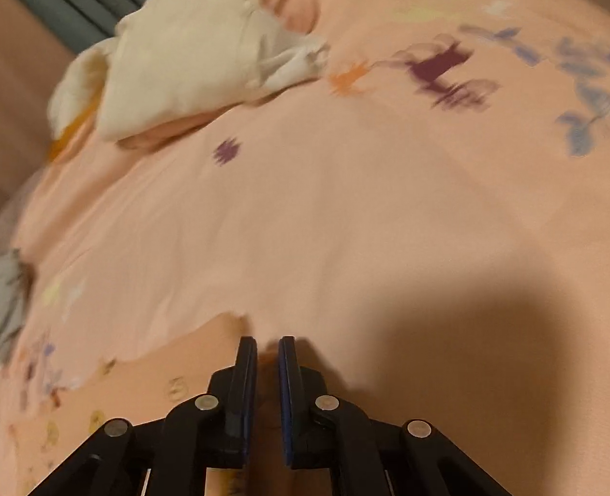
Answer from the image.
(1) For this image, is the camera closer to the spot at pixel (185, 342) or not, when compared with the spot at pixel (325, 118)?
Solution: Yes.
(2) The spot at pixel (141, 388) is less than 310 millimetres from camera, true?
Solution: Yes.
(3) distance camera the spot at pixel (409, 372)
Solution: The spot at pixel (409, 372) is at a depth of 97 millimetres.
